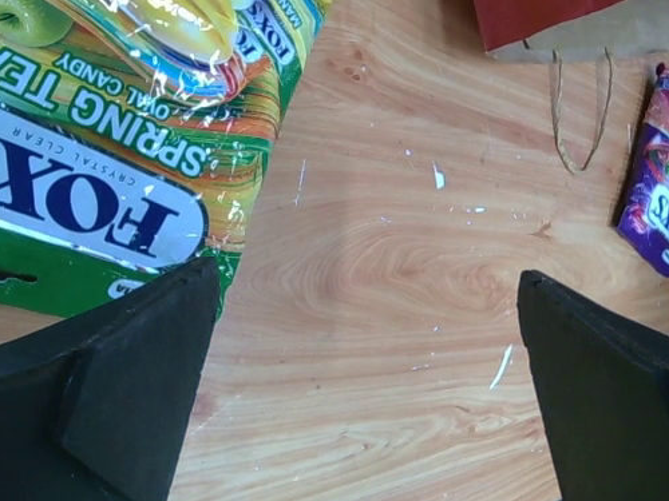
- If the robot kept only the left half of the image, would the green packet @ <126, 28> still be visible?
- Yes.
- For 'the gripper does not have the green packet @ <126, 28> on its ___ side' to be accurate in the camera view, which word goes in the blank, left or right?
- Right.
